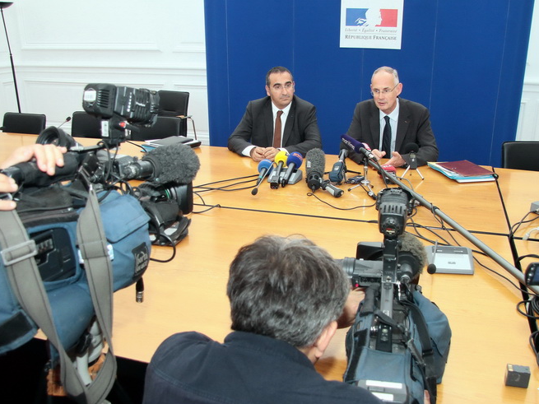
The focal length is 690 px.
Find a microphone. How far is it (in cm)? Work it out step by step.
Pixel: (165, 165)
Edge pixels: (123, 171), (199, 161)
Span in the image = √((199 - 123)² + (171 - 161)²) = 77 px
Actual span ≈ 21.7 cm
Depth = focal length · actual span / span in the image = 690 · 21.7 / 77 = 194.5 cm
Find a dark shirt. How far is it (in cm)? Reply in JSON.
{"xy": [252, 393], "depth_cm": 121.1}
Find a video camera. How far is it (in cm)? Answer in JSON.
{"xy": [395, 318], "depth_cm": 152.6}
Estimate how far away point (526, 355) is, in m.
1.709
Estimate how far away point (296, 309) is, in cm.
133.0
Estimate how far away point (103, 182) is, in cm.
159.3
